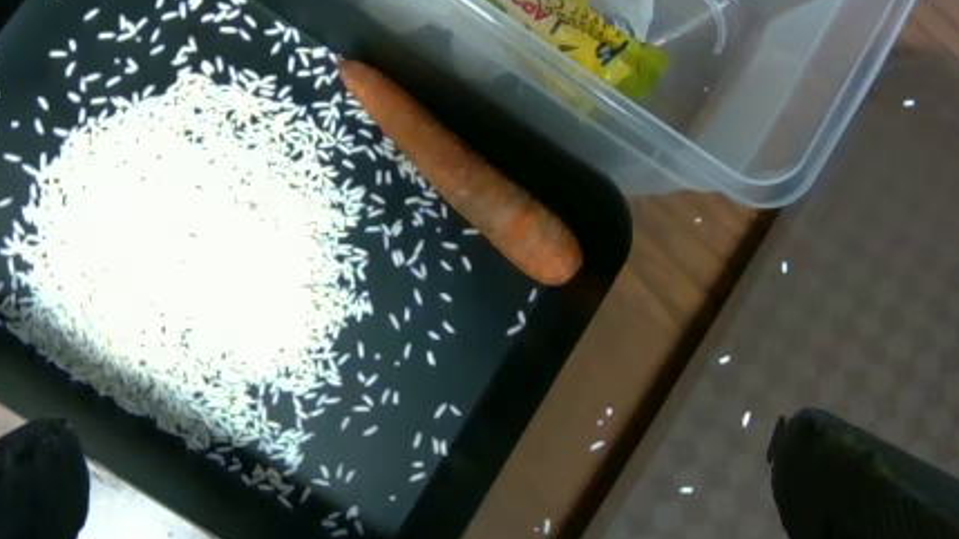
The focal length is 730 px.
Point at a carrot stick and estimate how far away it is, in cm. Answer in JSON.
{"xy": [504, 213], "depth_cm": 29.2}
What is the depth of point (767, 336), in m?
0.327
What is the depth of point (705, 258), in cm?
33.0
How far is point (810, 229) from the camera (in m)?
0.336
